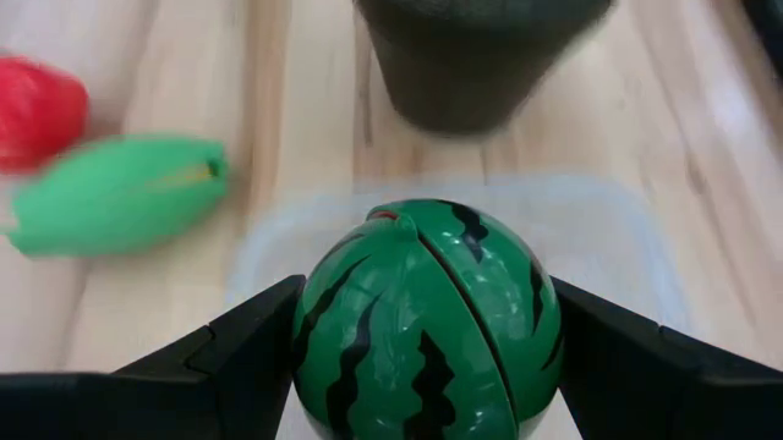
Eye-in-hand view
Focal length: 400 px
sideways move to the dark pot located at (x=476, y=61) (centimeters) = right by 2.2
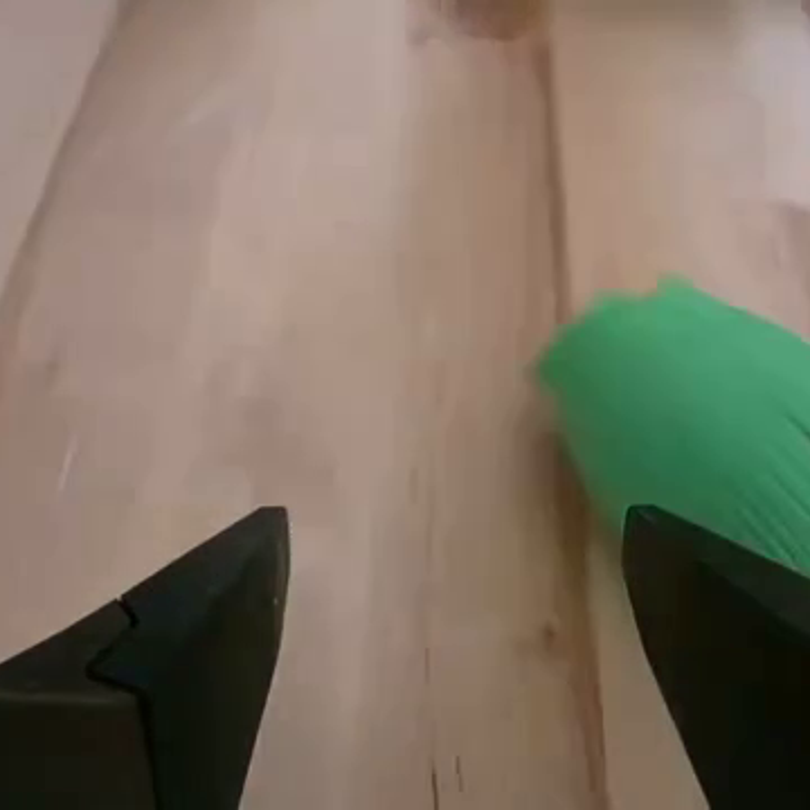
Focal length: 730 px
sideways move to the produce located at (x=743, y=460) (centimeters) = right by 4.9
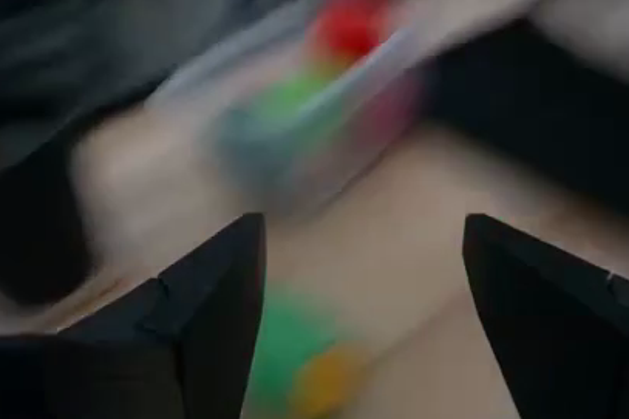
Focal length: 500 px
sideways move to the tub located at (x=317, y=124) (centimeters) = left by 1.3
